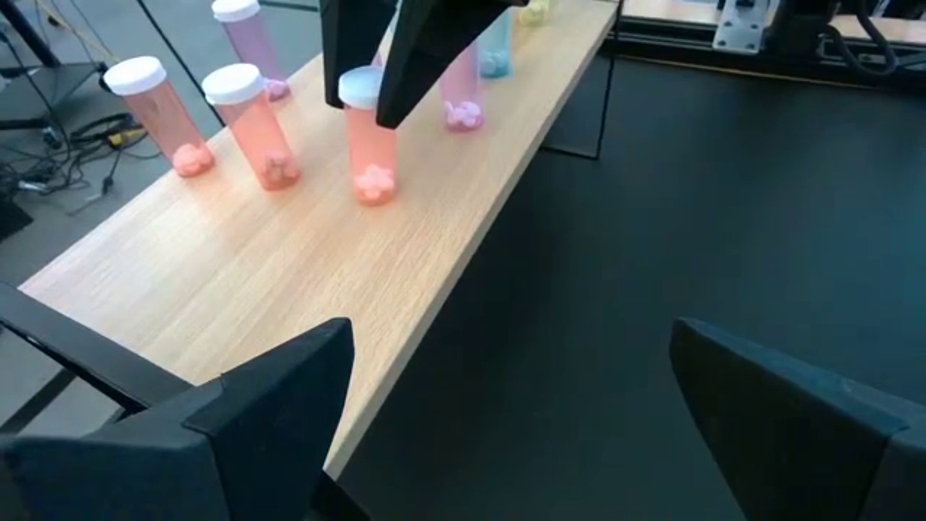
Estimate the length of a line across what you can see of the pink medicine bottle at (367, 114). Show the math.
True span ≈ 6.4 cm
Endpoints: (360, 66), (380, 202)
Span in pixels = √((380 - 360)² + (202 - 66)²) = 137 px
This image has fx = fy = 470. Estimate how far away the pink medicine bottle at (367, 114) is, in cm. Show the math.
Depth = focal length × true span / span in pixels = 470 × 6.4 / 137 = 22.0 cm
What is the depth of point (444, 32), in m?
0.18
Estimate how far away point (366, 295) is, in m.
0.20
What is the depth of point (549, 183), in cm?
45.6
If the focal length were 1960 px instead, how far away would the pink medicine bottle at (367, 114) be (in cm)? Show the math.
Depth = focal length × true span / span in pixels = 1960 × 6.4 / 137 = 91.6 cm
